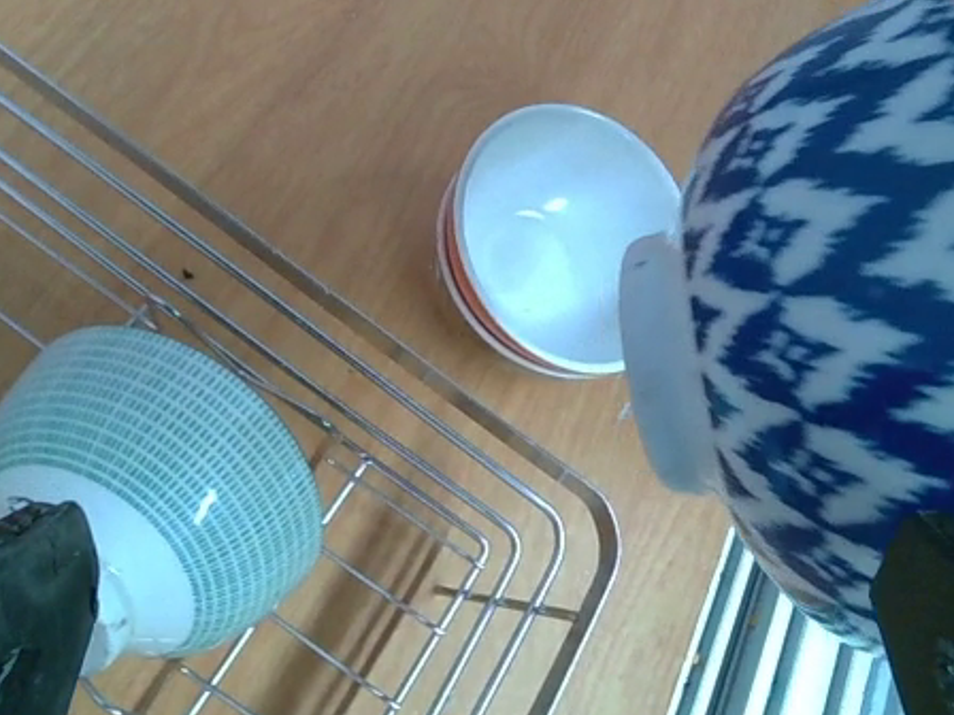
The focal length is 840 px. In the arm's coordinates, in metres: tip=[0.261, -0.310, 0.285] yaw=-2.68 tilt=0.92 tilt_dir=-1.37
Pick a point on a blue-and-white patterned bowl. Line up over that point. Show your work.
Blue-and-white patterned bowl: pixel (852, 339)
Spot straight below the gripper: (292, 603)
Offset right in the image ≈ 0.038 m
Offset up in the image ≈ 0.023 m
Image right, in the arm's axes = (cos(yaw), sin(yaw)) = (cos(-2.68), sin(-2.68)) = (-0.895, -0.445)
Image up, in the arm's axes = (-sin(yaw), cos(yaw)) = (0.445, -0.895)
Move = offset right × image right + offset up × image up = 0.038 × (-0.895, -0.445) + 0.023 × (0.445, -0.895) = (-0.024, -0.037) m
New position = tip + move = (0.261, -0.310) + (-0.024, -0.037) = (0.237, -0.347) m
Length of the move = √((-0.024)² + (-0.037)²) = 0.044 m
Lined up before moving (within 0.02 m)? 0.044 ≥ 0.02, so no
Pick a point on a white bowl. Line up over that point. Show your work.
White bowl: pixel (558, 186)
Spot straight below the gripper: (292, 603)
Offset right in the image ≈ 0.108 m
Offset up in the image ≈ 0.183 m
Image right, in the arm's axes = (cos(yaw), sin(yaw)) = (cos(-2.68), sin(-2.68)) = (-0.895, -0.445)
Image up, in the arm's axes = (-sin(yaw), cos(yaw)) = (0.445, -0.895)
Move = offset right × image right + offset up × image up = 0.108 × (-0.895, -0.445) + 0.183 × (0.445, -0.895) = (-0.015, -0.212) m
New position = tip + move = (0.261, -0.310) + (-0.015, -0.212) = (0.246, -0.522) m
Length of the move = √((-0.015)² + (-0.212)²) = 0.213 m
Lined up before moving (within 0.02 m)? 0.213 ≥ 0.02, so no
